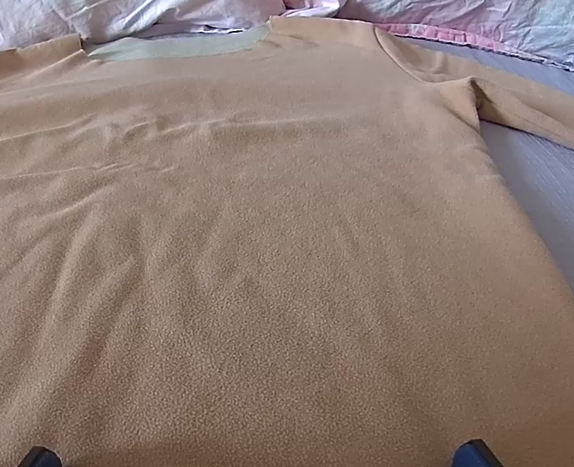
(1) Please tell me the depth of the surface at (514, 231) as seen from the camera. I need it in inches. Digits only.
Solution: 7.3
(2) Any idea how far the surface at (59, 159) is from the surface at (157, 5) (inches)? Digits only.
Solution: 10.1
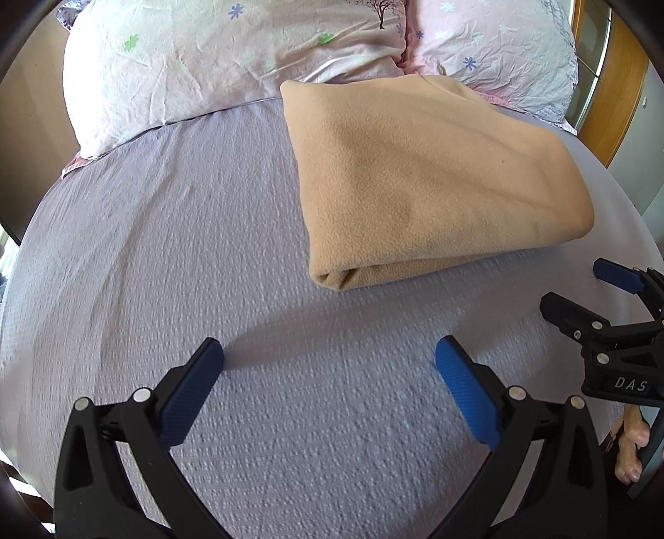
(3) Please tell me the depth of the surface at (147, 333) as seen from the camera. I need it in inches. Digits only.
Solution: 4.7
(4) Any idea how far the surface at (147, 333) is from the surface at (470, 455) (inches)? Digits only.
Solution: 7.4
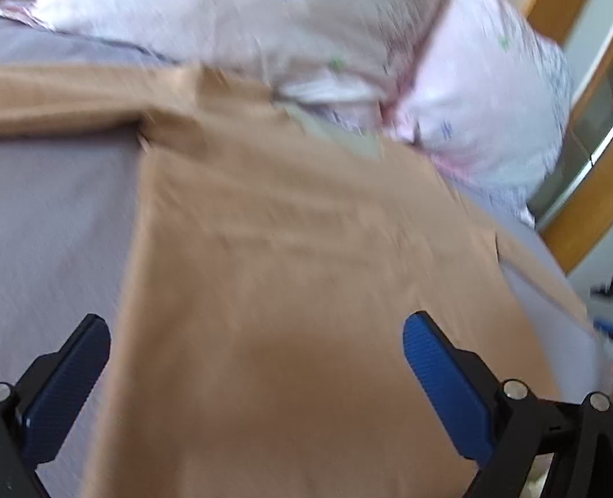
(5) Please tell me the depth of the surface at (541, 85) as seen from the camera. I need it in inches. Digits only.
Solution: 20.3
(6) Any idea how far the surface at (285, 185) is from the surface at (449, 327) (inches)? Digits only.
Solution: 6.7
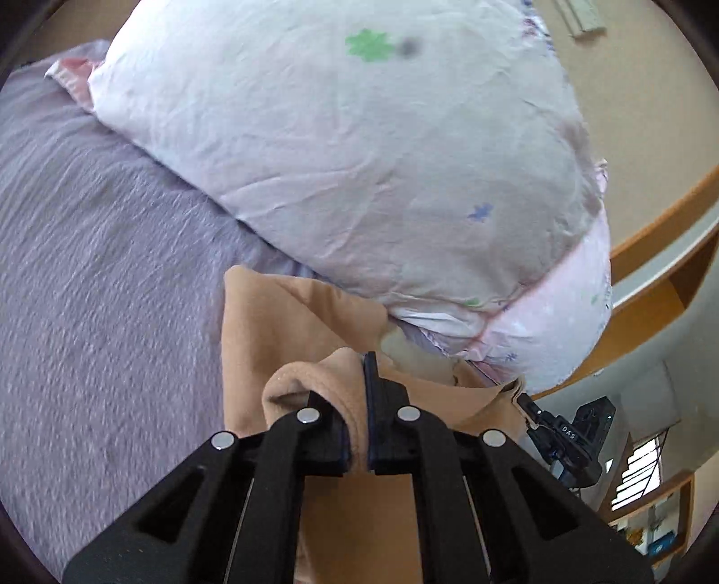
(7) Please tell me the depth of the surface at (213, 329) as seen from the camera. I need it in inches. Digits only.
Solution: 5.3
(8) Any idea how far the surface at (460, 268) is from the surface at (217, 254) (inches)? Digits only.
Solution: 7.3
